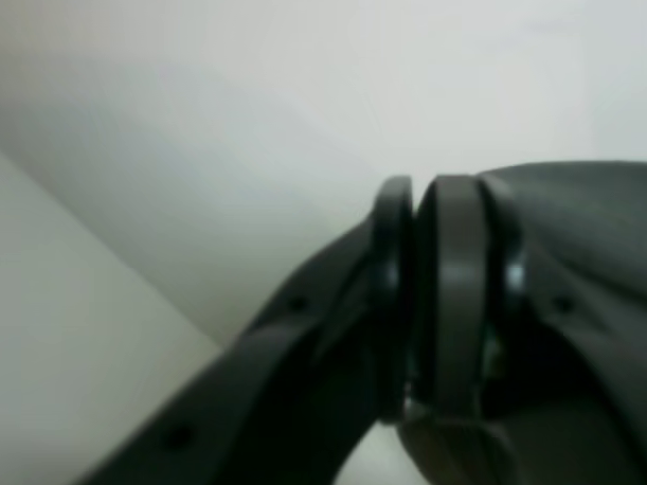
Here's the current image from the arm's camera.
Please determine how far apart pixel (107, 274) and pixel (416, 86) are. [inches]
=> 16.1
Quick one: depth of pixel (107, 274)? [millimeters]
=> 681
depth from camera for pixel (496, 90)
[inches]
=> 17.2
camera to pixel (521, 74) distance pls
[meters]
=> 0.425
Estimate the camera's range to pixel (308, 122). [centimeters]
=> 50.9
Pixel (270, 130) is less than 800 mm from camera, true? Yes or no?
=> yes
